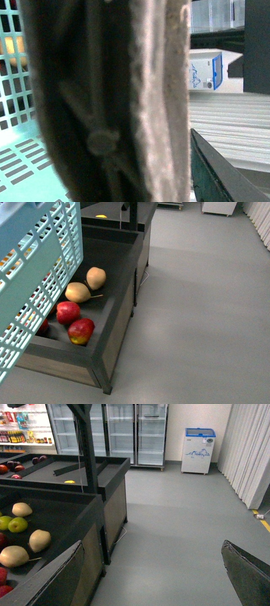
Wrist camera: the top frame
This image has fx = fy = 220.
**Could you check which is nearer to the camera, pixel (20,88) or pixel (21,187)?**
Closer: pixel (21,187)

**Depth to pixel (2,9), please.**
Looks like 275 millimetres.

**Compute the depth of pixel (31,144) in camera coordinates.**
I'd say 316 millimetres.

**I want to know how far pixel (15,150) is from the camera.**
304 millimetres or so.

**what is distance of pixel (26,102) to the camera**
It's roughly 328 millimetres from the lens.

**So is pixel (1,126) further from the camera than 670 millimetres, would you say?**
No

